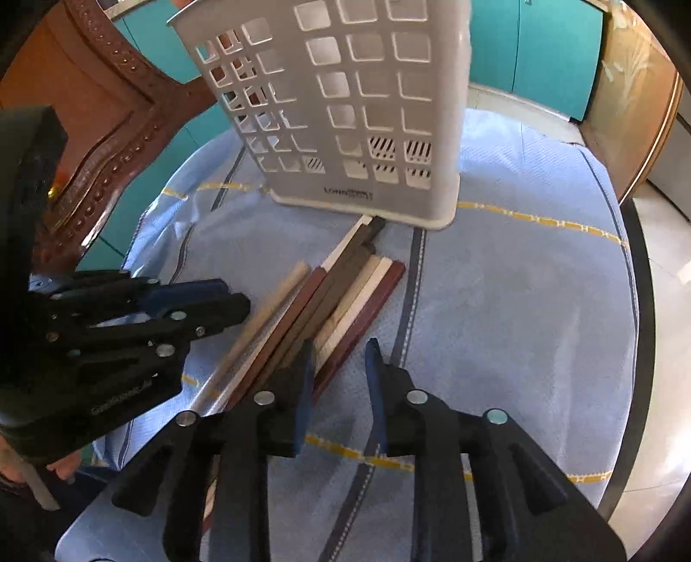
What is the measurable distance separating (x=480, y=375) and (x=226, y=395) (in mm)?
136

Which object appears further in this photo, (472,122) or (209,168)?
(209,168)

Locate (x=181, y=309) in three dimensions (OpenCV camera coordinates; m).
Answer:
(-0.085, 0.015, 0.121)

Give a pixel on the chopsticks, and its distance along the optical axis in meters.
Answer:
(346, 298), 0.142 meters

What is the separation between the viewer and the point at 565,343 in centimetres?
10.9

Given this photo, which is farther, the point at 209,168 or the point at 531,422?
the point at 209,168

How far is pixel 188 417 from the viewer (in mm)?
66

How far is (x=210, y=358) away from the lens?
0.476 feet

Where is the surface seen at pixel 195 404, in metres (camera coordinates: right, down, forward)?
(-0.088, 0.074, 0.129)

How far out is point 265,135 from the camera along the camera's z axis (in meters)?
0.129

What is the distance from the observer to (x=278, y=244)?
17.3 centimetres

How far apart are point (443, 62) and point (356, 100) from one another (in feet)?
0.135

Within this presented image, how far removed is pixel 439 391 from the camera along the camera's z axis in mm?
117

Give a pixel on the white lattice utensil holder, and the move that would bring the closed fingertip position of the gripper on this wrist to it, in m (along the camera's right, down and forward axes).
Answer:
(346, 113), offset (0.000, -0.115, -0.022)

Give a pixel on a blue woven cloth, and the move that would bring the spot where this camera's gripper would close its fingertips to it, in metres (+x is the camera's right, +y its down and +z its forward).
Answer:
(518, 303), offset (0.098, -0.024, -0.002)

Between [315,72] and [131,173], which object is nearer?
[315,72]

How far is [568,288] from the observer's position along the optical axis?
0.121 meters

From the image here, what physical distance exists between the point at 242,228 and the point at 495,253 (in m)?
0.174

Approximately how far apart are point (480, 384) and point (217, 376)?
0.143m

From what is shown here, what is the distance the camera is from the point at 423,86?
0.251 feet
